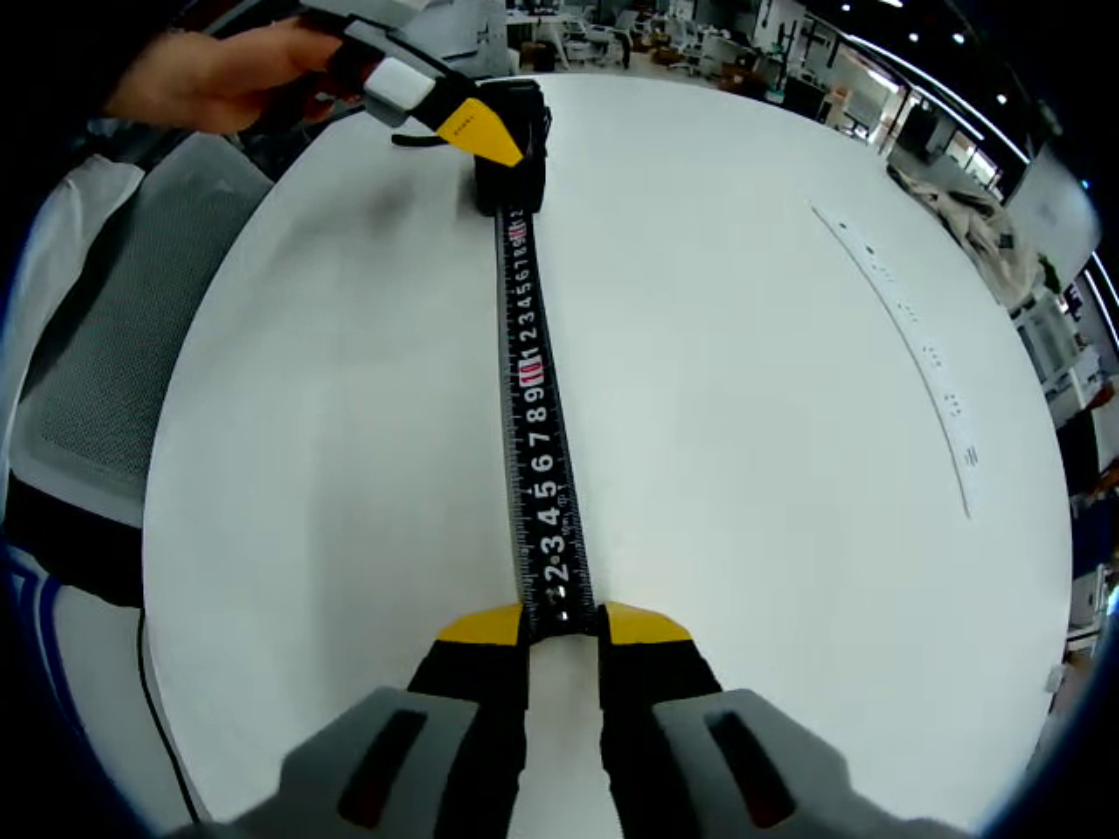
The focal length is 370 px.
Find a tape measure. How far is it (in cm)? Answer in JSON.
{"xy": [553, 575], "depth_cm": 11.6}
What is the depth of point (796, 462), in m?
0.15
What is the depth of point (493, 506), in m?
0.14
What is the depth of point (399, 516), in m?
0.14
